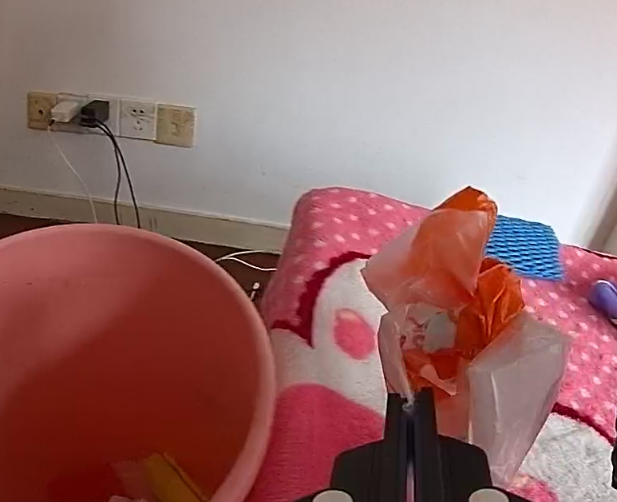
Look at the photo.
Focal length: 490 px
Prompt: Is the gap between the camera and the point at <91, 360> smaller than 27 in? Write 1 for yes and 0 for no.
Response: 1

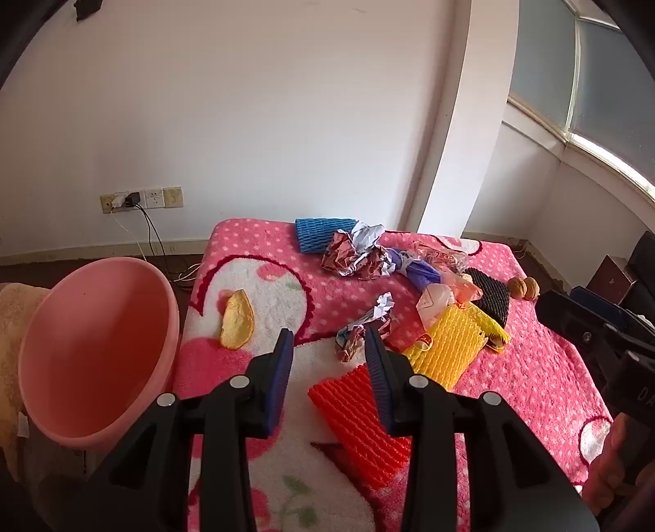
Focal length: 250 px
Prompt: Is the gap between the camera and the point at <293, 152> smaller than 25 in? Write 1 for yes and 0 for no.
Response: 0

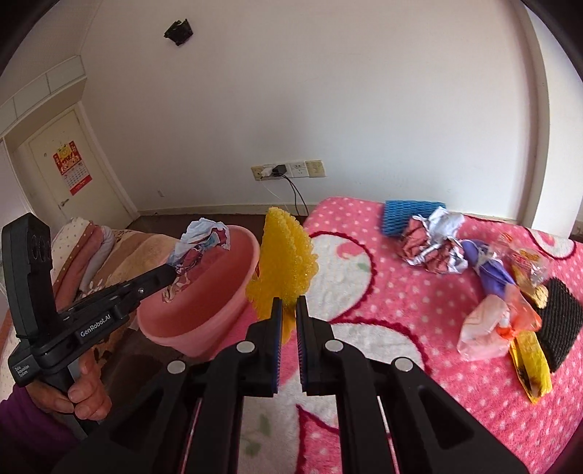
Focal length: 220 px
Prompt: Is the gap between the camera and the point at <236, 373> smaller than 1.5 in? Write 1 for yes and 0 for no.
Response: 0

